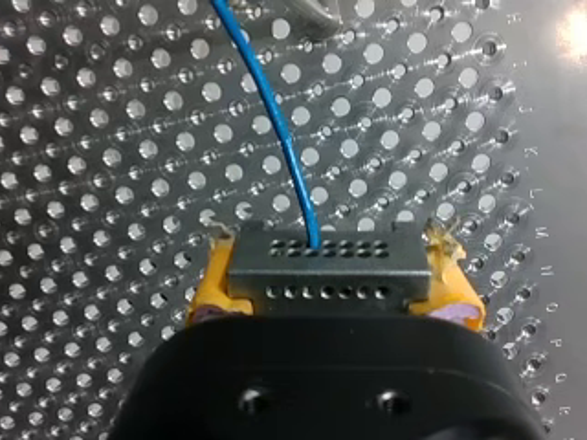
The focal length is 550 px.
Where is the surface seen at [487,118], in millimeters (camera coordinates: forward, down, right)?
(255, -48, 91)

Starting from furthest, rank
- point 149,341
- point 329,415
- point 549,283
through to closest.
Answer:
point 149,341 > point 549,283 > point 329,415

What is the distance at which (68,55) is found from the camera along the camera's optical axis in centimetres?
28.1

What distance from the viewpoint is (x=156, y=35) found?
0.271 metres

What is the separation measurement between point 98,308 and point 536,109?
255mm

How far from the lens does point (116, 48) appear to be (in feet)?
0.905

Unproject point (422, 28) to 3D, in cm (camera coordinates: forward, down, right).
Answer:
(25.0, -8.8, 5.9)

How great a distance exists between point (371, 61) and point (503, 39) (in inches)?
2.36

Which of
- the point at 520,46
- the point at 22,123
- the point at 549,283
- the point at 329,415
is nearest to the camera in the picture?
the point at 329,415

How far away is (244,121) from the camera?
275 millimetres

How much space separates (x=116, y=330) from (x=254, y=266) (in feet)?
0.741

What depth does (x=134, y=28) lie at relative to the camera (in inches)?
10.71

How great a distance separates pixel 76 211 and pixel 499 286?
0.744 ft

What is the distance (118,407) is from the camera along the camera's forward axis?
1.089ft

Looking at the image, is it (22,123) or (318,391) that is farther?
(22,123)

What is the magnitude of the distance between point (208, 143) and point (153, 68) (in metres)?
0.044

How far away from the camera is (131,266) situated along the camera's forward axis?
1.005 ft

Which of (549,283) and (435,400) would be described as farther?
(549,283)

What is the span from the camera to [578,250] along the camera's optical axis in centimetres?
26.4

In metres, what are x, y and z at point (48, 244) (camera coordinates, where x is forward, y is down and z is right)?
(0.311, 0.014, -0.134)

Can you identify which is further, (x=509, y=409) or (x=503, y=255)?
(x=503, y=255)

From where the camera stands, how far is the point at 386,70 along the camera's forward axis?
257 millimetres

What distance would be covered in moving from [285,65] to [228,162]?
0.056 m
